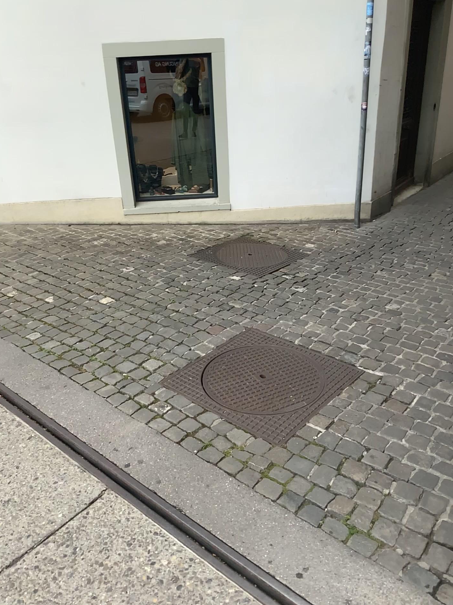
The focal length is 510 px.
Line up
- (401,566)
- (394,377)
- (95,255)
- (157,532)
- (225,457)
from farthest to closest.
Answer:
(95,255) > (394,377) > (225,457) > (157,532) > (401,566)

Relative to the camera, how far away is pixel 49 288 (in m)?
3.91

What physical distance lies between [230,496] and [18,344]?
181 centimetres

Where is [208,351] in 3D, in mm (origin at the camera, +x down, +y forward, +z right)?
(291, 3031, -107)

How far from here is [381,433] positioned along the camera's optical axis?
2296 mm

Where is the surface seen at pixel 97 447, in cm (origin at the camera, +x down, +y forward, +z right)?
(64, 225, -57)

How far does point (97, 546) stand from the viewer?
1.81 metres

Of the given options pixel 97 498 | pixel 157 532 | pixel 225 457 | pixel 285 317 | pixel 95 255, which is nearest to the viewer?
pixel 157 532

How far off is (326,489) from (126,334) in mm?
1681

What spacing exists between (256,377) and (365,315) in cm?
110

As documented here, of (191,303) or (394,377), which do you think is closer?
(394,377)

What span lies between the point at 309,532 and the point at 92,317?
215 cm

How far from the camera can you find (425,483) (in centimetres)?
201

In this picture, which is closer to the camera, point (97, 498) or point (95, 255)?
point (97, 498)

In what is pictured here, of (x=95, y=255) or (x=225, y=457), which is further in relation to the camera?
(x=95, y=255)

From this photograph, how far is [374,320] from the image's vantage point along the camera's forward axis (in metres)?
3.39

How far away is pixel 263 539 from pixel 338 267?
2914 millimetres

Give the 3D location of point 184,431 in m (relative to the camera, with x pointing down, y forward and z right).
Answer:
(0.59, 2.36, -0.19)

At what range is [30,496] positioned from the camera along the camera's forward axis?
2.04m

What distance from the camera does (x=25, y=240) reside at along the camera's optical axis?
4.97 metres

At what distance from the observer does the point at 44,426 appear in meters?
2.40

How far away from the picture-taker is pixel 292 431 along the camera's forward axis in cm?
235

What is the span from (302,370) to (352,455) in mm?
710
